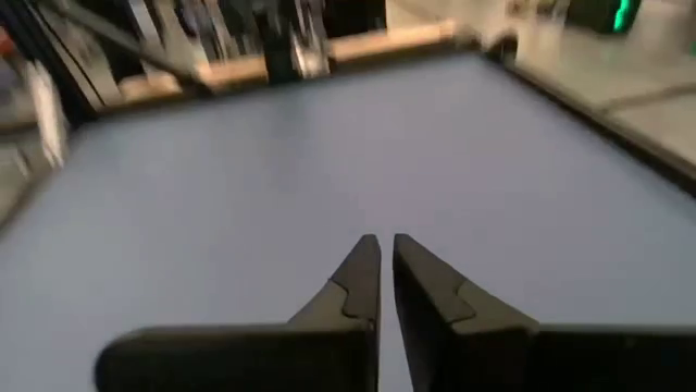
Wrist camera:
Which is nearest the camera out of point (x=340, y=209) and point (x=501, y=298)?
A) point (x=501, y=298)
B) point (x=340, y=209)
A
Point (x=435, y=360) closer than 30 mm to the lens?
A) Yes
B) No
B
Estimate how far from the lens point (x=222, y=270) is.
A) 203 mm
B) 76 mm
C) 333 mm
D) 124 mm
C
I want to know how far point (x=185, y=276) is from the camera.
A) 596 mm
B) 333 mm
B
